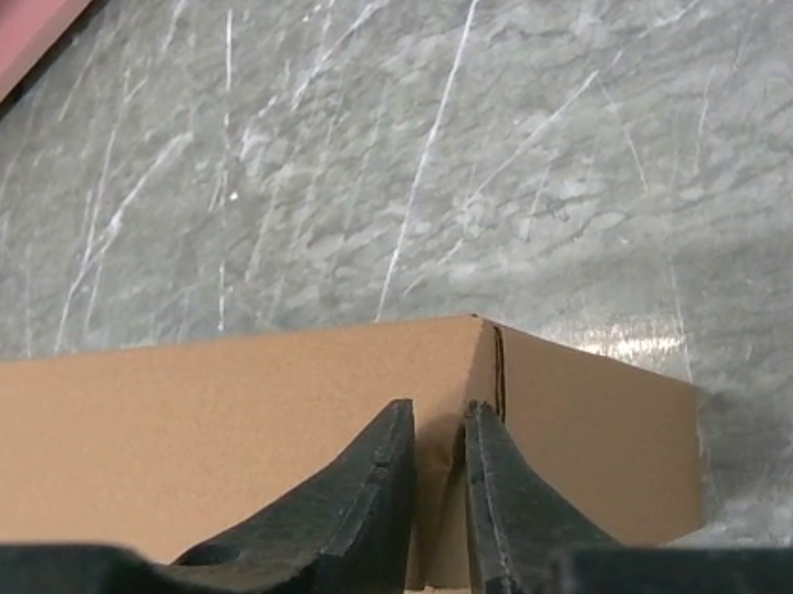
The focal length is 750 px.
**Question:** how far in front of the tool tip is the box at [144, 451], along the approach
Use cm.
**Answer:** 2.0

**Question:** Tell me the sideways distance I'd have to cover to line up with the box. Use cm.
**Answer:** left by 8.1

